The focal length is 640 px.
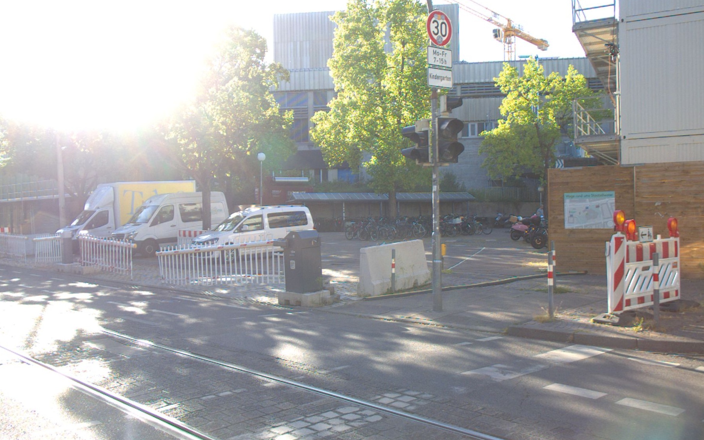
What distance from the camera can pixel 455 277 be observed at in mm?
15360

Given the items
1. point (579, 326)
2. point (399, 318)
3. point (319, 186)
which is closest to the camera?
point (579, 326)

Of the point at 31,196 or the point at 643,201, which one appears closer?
the point at 643,201

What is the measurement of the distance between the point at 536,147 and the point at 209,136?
25.5 metres

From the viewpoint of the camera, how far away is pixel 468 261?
1947 cm

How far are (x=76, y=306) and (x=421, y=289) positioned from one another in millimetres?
7052

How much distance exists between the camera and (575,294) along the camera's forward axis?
11.8 meters

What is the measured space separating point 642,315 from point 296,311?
594 centimetres

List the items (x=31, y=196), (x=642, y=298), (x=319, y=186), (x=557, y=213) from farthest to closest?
(x=319, y=186) → (x=31, y=196) → (x=557, y=213) → (x=642, y=298)

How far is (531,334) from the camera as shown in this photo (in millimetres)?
8908

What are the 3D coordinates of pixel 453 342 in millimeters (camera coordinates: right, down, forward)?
(1329, 1539, 8354)

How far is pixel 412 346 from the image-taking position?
8071 mm

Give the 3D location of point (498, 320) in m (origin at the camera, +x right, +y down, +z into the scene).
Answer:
(2.26, 1.48, 9.82)

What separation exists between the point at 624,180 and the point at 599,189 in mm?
585

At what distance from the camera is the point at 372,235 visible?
3255cm

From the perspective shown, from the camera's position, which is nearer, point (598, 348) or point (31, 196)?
point (598, 348)

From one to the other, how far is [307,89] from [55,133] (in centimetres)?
3437

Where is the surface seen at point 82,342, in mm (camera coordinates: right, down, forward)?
(-3735, 1610, 8802)

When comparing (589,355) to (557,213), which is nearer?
(589,355)

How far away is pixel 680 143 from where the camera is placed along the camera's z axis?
15552 millimetres

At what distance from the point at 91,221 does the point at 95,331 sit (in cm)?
2277

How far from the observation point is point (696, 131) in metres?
15.4

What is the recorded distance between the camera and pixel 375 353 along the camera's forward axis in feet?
24.7
